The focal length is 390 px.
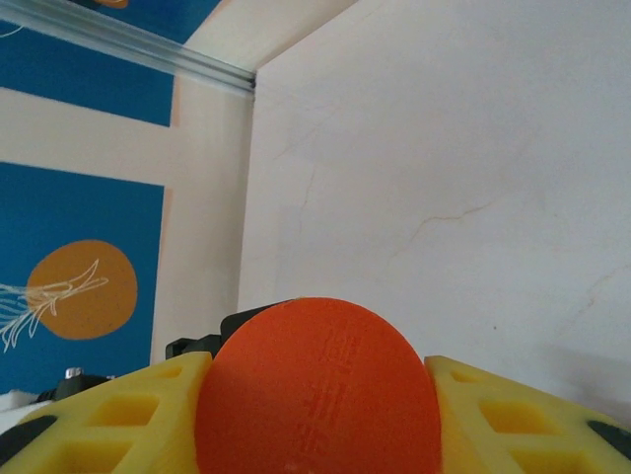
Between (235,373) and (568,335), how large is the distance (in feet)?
0.95

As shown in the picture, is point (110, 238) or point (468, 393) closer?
point (468, 393)

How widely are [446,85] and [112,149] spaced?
0.54 m

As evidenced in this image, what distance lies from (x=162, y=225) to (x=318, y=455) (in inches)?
27.20

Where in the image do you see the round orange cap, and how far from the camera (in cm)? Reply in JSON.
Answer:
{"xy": [318, 389], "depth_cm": 7.4}

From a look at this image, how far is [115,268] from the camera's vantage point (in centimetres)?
65.4

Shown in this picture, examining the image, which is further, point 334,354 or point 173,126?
point 173,126

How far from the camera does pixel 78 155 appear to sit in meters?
0.62

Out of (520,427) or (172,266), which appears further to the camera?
(172,266)

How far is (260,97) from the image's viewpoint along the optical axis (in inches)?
27.99

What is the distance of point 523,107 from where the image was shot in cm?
32.0

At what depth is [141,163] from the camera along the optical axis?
0.68m

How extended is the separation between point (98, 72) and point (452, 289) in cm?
64.7

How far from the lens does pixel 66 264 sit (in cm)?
61.2

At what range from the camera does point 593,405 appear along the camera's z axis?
264 millimetres

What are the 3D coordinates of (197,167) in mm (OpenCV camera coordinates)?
(-221, -133, 739)

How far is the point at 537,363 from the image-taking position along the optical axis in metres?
0.29

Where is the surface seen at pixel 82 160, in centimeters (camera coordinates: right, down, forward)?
(-37.7, -12.5, 62.6)
